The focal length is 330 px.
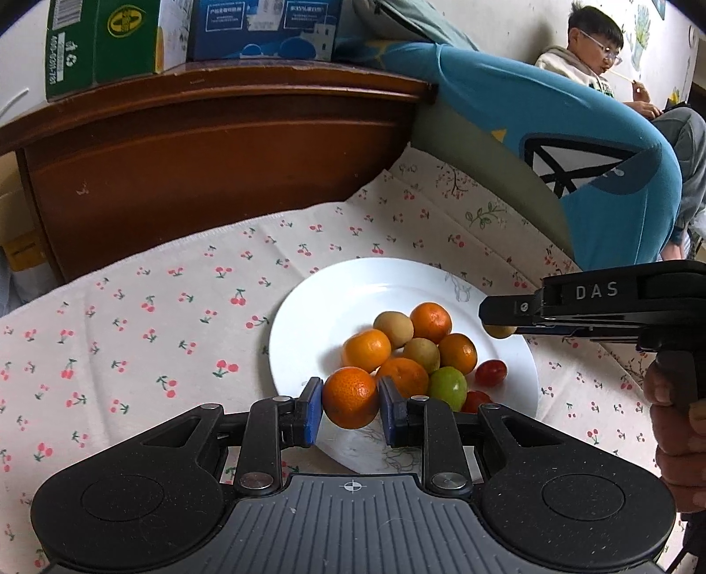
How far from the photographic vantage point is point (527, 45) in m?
0.697

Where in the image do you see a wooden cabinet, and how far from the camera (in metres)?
[198, 168], 0.285 metres

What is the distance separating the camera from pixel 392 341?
0.227 meters

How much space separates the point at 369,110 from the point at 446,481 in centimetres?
37.3

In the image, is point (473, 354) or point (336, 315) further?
point (336, 315)

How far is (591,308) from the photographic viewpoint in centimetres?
11.1

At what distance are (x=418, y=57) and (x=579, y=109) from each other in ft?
0.750

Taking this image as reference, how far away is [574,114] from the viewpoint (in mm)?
202

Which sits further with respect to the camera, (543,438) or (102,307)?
(102,307)

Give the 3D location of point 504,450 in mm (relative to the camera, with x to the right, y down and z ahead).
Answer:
(34, 33, 64)

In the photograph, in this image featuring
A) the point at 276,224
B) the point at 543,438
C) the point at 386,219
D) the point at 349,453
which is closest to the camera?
the point at 543,438

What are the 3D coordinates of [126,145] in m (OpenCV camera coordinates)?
(-0.212, -0.148, 0.226)

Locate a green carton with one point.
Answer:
(110, 39)

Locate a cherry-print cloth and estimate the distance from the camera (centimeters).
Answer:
(176, 318), 22.6 centimeters

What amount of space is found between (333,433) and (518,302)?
5.06 inches

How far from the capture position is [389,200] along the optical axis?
0.373 meters

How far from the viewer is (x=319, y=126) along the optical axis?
1.044 feet

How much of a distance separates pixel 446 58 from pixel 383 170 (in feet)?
0.551

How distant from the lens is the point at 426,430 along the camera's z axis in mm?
86

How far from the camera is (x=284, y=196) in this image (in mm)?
361
